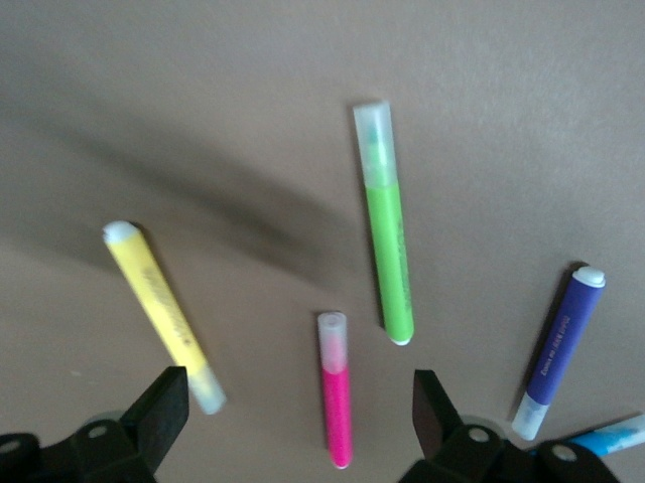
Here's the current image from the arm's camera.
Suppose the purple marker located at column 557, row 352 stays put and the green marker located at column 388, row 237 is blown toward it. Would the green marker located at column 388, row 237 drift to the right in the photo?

yes

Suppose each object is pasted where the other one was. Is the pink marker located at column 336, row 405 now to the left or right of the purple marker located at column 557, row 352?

right

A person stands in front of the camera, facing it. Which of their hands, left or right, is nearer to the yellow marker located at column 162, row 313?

right

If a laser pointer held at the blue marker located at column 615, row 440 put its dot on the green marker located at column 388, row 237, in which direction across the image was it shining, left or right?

left

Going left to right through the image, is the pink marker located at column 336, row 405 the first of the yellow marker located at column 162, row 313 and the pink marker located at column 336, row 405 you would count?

no

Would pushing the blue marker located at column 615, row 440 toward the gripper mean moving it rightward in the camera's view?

no

